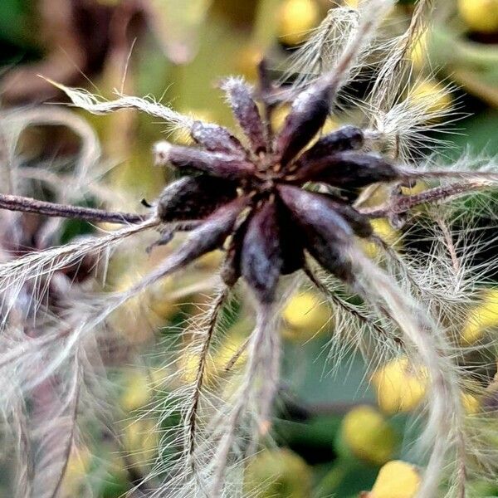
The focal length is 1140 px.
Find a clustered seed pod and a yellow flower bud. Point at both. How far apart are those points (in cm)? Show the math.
Clustered seed pod: pixel (273, 187), depth ≈ 5.0 cm
Yellow flower bud: pixel (279, 476), depth ≈ 5.9 cm
Gap in the image plane ≈ 1.4 cm
Depth gap = 5.9 - 5.0 = 0.9 cm
Total distance = √(gap in the image plane² + depth gap²) = √(1.4² + 0.9²) = 1.7 cm
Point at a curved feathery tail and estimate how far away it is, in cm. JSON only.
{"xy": [427, 358], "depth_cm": 4.7}
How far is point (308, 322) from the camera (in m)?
0.062
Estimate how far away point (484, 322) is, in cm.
5.6
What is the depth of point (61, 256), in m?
0.053
